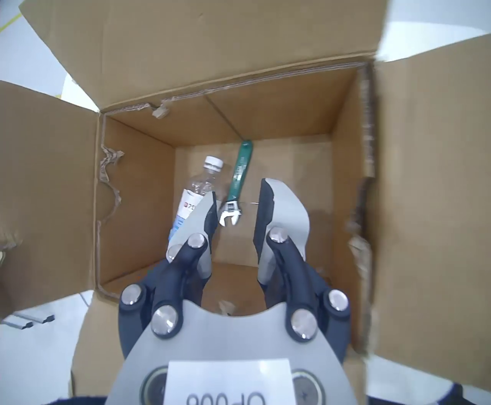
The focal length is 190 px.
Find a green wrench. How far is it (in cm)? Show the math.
Location: (231, 210)
Endpoints: (230, 216), (251, 141)
Size in the image = √((251 - 230)² + (216 - 141)²) = 78 px
True size ≈ 13.4 cm
Distance = focal length · true size / size in the image = 190 · 13.4 / 78 = 32.6 cm
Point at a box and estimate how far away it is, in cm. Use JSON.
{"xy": [382, 151], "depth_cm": 13.1}
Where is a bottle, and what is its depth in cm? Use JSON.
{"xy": [213, 165], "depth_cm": 30.3}
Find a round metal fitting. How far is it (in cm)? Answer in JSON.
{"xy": [130, 295], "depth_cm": 6.6}
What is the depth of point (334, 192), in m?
0.27
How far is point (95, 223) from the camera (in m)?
0.23
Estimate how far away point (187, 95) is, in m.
0.20
